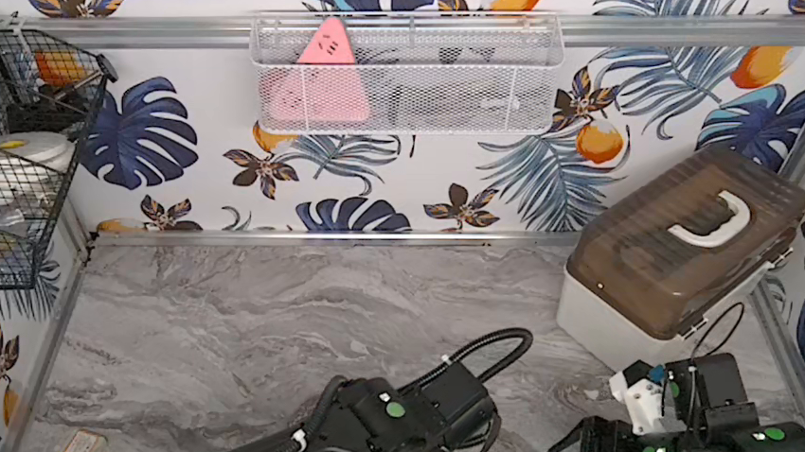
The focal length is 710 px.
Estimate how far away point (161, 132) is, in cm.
111.9
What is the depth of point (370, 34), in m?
0.930
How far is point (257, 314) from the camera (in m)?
1.140
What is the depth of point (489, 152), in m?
1.144
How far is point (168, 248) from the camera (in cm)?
123.0
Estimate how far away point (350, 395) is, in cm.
58.3
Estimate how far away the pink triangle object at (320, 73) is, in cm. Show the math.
Edges: (320, 24), (320, 122)
True size ≈ 12.2 cm
Size in the image = 122 - 24 = 98 px
Distance from the camera = focal length × true size / size in the image = 710 × 12.2 / 98 = 88.4 cm
